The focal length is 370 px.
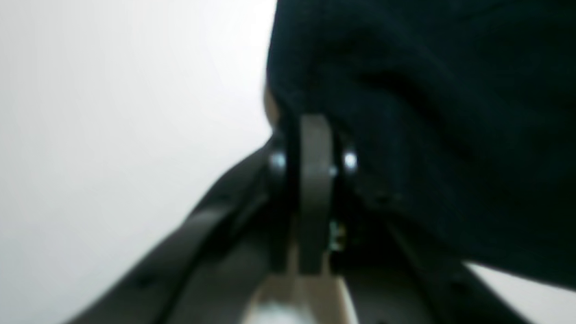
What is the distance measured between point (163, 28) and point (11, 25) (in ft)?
0.157

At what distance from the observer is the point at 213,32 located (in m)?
0.120

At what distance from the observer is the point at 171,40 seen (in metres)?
0.119

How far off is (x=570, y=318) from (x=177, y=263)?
12.1cm

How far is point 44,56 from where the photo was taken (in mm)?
118

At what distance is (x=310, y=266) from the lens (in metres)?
0.103

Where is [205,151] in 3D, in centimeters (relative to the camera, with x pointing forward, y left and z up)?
(11.4, 2.5, 0.3)

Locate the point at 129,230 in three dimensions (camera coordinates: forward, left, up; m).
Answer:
(0.112, 0.047, -0.020)

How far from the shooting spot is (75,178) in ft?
0.373

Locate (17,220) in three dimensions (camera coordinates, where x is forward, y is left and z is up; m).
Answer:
(0.112, 0.080, -0.017)

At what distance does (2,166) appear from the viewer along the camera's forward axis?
114 millimetres

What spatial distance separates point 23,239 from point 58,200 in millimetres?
15

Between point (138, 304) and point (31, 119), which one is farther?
point (31, 119)

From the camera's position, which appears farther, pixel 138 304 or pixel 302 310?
pixel 302 310

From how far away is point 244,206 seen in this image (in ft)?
0.277

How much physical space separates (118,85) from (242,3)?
4.7 centimetres

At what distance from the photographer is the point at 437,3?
133mm

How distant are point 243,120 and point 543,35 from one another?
11.3 centimetres

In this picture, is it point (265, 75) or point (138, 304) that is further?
point (265, 75)

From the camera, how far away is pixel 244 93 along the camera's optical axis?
0.385ft

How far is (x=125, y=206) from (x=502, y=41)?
13.9 centimetres
